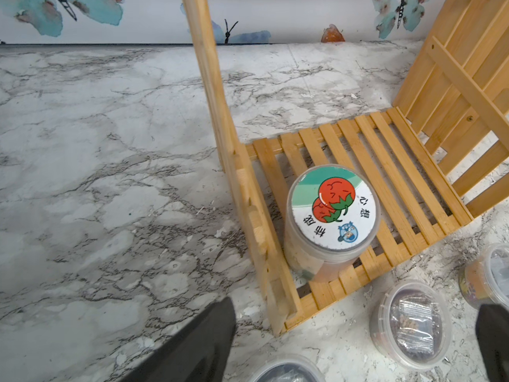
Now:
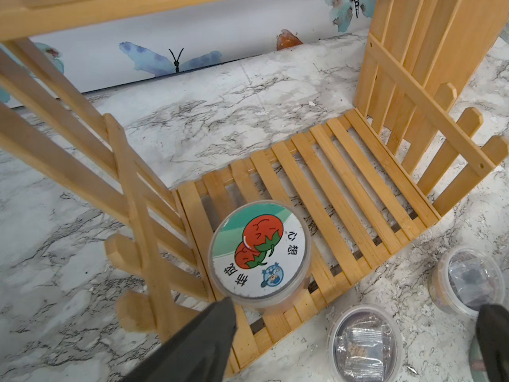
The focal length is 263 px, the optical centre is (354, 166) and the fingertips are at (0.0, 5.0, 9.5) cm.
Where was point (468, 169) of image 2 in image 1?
out of view
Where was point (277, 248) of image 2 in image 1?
[350, 209]
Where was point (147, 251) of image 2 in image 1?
[252, 184]
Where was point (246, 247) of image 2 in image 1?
[322, 203]
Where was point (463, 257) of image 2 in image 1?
[501, 254]
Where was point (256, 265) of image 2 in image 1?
[332, 221]
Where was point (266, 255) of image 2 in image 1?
[341, 213]
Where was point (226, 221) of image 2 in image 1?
[302, 176]
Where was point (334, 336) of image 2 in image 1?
[389, 306]
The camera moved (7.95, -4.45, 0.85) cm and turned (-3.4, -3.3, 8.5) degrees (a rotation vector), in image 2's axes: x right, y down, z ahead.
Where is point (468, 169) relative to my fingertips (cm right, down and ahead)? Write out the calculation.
Same point in image 1: out of view, so can't triangulate
Depth ≈ 28.2 cm
Right of the camera = (x - centre x) × depth / focal length = (468 - 354) × 28.2 / 263 = 12.2 cm
Down from the camera = (y - centre y) × depth / focal length = (169 - 166) × 28.2 / 263 = 0.3 cm
From the fingertips = (right, down, depth) - fingertips = (12.2, 0.3, 28.2) - (0.0, 5.0, 9.5) = (12.2, -4.7, 18.7) cm
Would closing now pinch that exact spot? no
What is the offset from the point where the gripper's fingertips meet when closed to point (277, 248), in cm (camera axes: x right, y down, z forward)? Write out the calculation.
Same point in image 1: (350, 209)
Lens distortion: small
Without the rotation = (350, 209) rotated by (3.4, 3.3, -8.5) degrees = (370, 192)
Shift in x = 370 - 277 = 93 px
Pixels from centre = 370 - 354 = 16 px
Depth = (focal length × move right - pixels from centre × move ahead) / shift = (263 × 7.95 - 16 × 0.85) / 93 = (2090.85 - 13.6) / 93 = 2077.25 / 93 = 22.3 cm
Right of the camera ≈ -6.6 cm
Down from the camera ≈ 6.6 cm
From the fingertips = (right, down, depth) - fingertips = (-6.6, 6.6, 22.3) - (0.0, 5.0, 9.5) = (-6.6, 1.6, 12.8) cm
Would closing now pinch that exact spot? no
